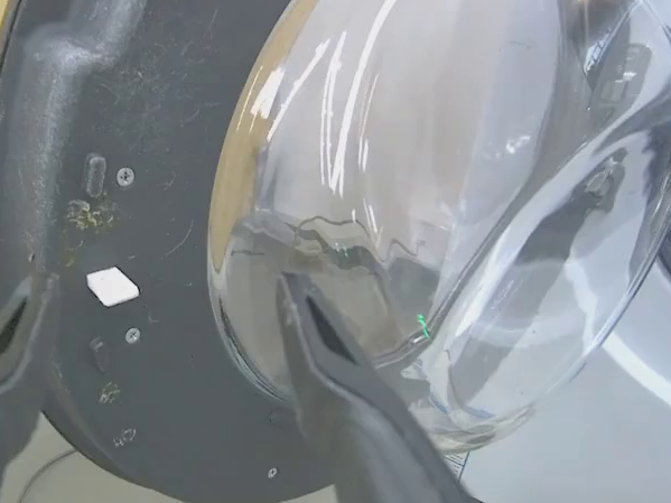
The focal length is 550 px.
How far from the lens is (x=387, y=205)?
0.852ft

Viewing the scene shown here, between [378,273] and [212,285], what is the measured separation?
7.6 centimetres

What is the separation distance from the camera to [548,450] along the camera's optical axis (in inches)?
25.60

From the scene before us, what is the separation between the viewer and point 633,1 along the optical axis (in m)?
0.289

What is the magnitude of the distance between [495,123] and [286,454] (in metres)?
0.226

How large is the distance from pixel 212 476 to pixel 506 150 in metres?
0.233

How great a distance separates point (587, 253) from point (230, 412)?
20.9 centimetres

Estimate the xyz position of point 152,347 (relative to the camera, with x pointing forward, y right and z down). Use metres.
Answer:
(0.248, -0.085, 0.046)

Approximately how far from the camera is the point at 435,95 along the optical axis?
0.863ft

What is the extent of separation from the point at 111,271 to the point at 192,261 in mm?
40

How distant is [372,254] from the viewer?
0.259 meters

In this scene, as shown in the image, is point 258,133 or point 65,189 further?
point 258,133

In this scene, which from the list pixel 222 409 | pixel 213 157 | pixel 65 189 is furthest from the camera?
pixel 222 409

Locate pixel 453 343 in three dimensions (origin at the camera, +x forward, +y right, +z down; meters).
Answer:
(0.298, 0.056, 0.046)

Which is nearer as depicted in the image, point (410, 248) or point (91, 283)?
point (91, 283)

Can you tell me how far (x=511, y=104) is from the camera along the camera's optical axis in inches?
10.92

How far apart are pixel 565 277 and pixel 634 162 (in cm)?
6.6

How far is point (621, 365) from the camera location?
0.585m

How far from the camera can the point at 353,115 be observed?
0.814ft

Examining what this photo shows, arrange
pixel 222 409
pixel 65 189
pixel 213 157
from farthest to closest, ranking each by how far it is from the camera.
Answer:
pixel 222 409, pixel 213 157, pixel 65 189

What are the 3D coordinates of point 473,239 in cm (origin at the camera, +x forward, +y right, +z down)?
(28.2, 6.2, -0.5)

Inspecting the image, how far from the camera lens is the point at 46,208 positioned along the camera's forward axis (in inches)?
7.38

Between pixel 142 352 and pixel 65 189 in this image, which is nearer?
pixel 65 189
